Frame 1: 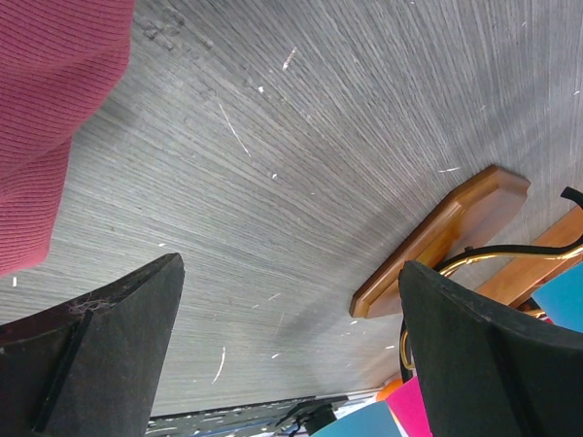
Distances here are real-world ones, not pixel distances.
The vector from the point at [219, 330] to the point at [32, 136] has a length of 24.0 cm.
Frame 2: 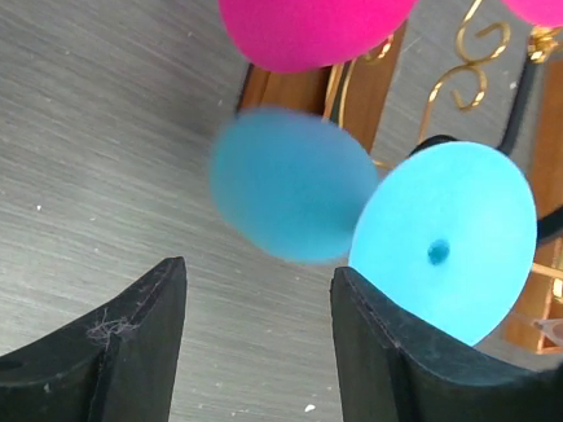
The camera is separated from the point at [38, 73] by 33.0 cm.
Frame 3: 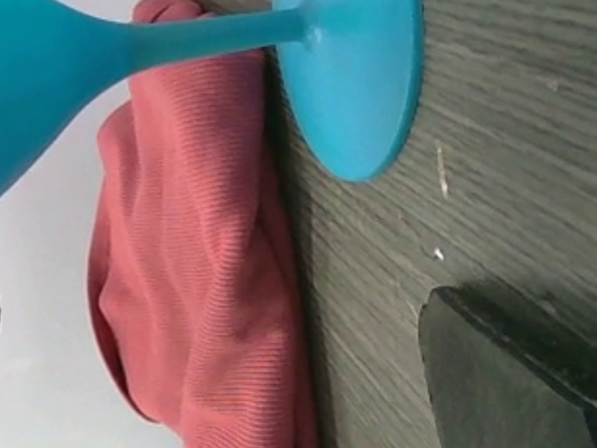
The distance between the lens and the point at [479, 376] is 12.3 cm.
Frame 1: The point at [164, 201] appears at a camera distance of 18.9 cm.
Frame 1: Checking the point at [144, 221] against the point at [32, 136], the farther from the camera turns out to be the point at [144, 221].
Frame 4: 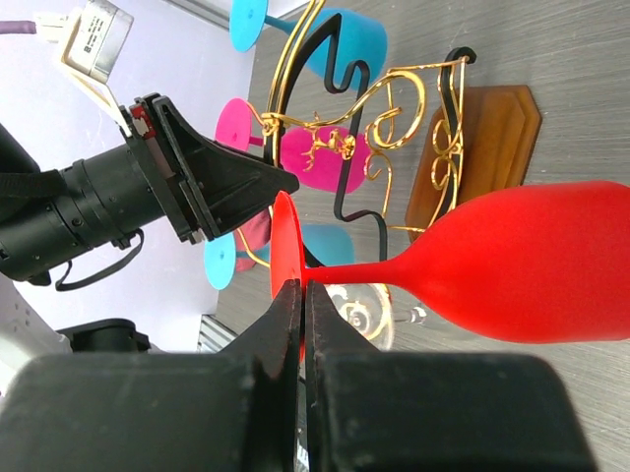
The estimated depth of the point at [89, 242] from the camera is 25.7 cm.
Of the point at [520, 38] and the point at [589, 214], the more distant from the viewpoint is the point at [520, 38].
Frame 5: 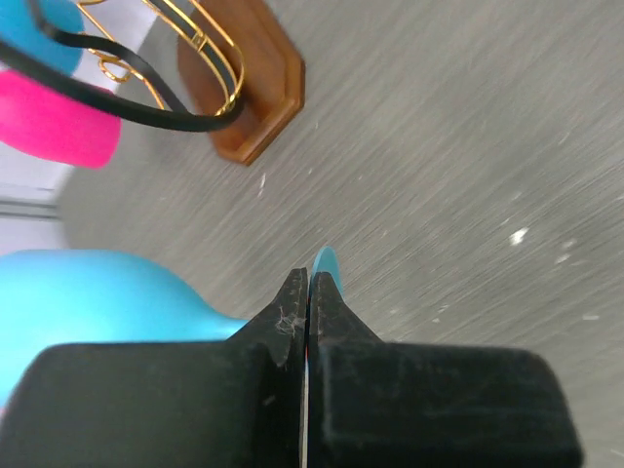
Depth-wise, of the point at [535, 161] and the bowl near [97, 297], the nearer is the bowl near [97, 297].
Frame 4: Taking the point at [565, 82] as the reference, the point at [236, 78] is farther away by 56.1 cm.
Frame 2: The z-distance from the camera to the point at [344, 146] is 25.9 cm.
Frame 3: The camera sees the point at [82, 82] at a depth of 14.9 cm.
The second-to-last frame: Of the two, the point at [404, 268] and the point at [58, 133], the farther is the point at [58, 133].
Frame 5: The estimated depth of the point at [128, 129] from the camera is 56.7 cm.
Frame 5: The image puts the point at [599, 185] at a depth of 22.8 cm.
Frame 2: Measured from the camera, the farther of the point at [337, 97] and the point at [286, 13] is the point at [337, 97].
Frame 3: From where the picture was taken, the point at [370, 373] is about 19.8 cm away.
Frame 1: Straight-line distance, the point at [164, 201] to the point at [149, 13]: 8.8 cm.
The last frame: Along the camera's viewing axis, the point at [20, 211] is 70.2 cm out.
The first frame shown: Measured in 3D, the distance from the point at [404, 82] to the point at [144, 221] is 15.6 cm.
